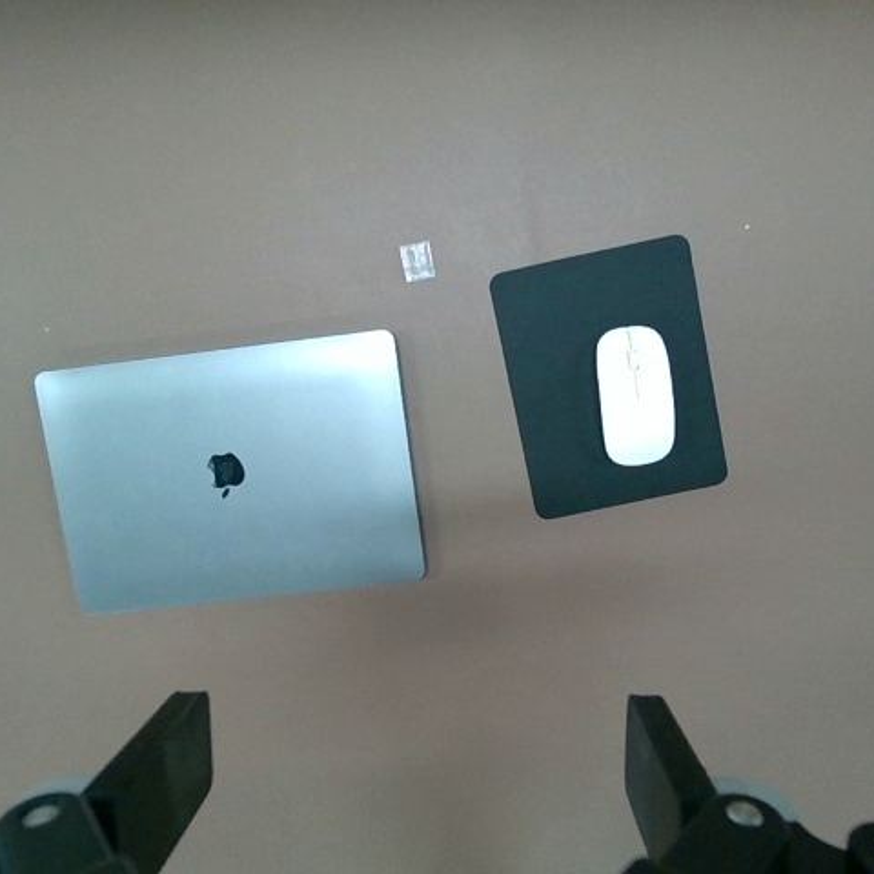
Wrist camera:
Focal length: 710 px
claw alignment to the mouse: 0.146 metres to the right, then 0.080 metres up
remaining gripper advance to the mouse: 0.410 metres
